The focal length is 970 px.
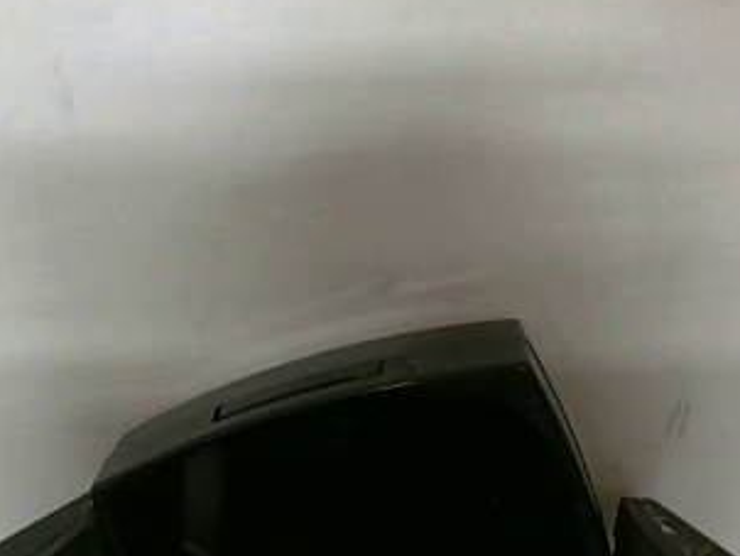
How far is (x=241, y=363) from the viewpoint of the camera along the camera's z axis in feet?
0.465

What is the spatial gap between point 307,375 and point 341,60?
42 millimetres

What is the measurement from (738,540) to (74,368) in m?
0.107

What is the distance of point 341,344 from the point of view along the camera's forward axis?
0.140 metres

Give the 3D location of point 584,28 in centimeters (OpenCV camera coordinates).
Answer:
(2.7, -3.1, 12.5)

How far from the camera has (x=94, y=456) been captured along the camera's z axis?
0.148 metres

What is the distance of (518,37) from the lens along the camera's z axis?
0.413 feet

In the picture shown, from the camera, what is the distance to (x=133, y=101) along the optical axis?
130 mm

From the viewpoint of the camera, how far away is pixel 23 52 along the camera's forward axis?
0.129 metres

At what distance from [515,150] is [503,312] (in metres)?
0.023

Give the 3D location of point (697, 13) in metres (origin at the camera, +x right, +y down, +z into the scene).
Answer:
(0.041, -0.033, 0.124)

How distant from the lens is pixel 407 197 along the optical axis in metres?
0.133

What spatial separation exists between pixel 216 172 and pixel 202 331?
0.077 ft

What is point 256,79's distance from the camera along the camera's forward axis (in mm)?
129

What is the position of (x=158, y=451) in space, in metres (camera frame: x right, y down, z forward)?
(-0.028, 0.023, 0.128)

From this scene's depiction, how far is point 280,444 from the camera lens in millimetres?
124

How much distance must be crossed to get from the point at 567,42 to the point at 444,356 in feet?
0.140
